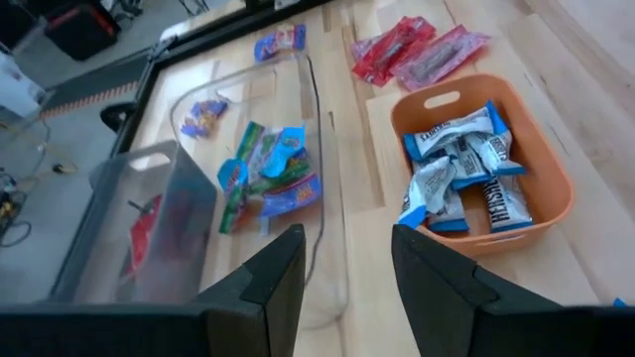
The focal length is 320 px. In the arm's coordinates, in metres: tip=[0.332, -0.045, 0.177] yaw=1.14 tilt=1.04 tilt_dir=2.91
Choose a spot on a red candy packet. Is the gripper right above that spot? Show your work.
Red candy packet: pixel (380, 51)
Going straight down, the gripper lands at: (412, 343)
Offset right in the image ≈ 0.023 m, ignoring height (the point only appears left of the landing spot because of the viewpoint)
Offset up in the image ≈ 0.350 m
Image right, in the arm's axes = (cos(yaw), sin(yaw)) = (cos(1.14), sin(1.14)) = (0.418, 0.909)
Image up, in the arm's axes = (-sin(yaw), cos(yaw)) = (-0.909, 0.418)
Move = offset right · image right + offset up · image up = 0.023 · (0.418, 0.909) + 0.350 · (-0.909, 0.418) = (-0.309, 0.167) m
New position = tip + move = (0.332, -0.045) + (-0.309, 0.167) = (0.023, 0.122) m
Distance to move = √((-0.309)² + 0.167²) = 0.351 m
Lined up (within 0.02 m)? 0.351 ≥ 0.02, so no
